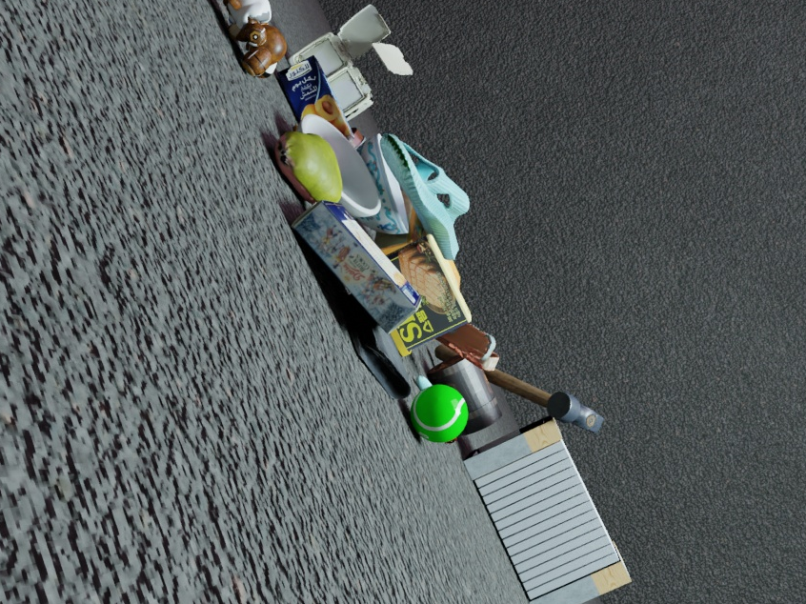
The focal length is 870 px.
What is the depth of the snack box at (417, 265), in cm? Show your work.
Edge pixels: (403, 194), (447, 335)
Real size ≈ 23.0 cm
Size in the image = √((447 - 403)² + (335 - 194)²) = 148 px
Depth = focal length · real size / size in the image = 870 · 23.0 / 148 = 135.2 cm
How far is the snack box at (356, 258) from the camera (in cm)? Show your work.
Edge pixels: (309, 208), (407, 319)
Real size ≈ 15.6 cm
Size in the image = √((407 - 309)² + (319 - 208)²) = 148 px
Depth = focal length · real size / size in the image = 870 · 15.6 / 148 = 91.7 cm
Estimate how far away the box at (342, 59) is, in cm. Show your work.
Edge pixels: (292, 65), (374, 6)
Real size ≈ 17.0 cm
Size in the image = √((374 - 292)² + (65 - 6)²) = 101 px
Depth = focal length · real size / size in the image = 870 · 17.0 / 101 = 146.4 cm
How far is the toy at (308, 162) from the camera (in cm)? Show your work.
Edge pixels: (308, 133), (308, 201)
Real size ≈ 7.6 cm
Size in the image = 201 - 133 = 68 px
Depth = focal length · real size / size in the image = 870 · 7.6 / 68 = 97.2 cm
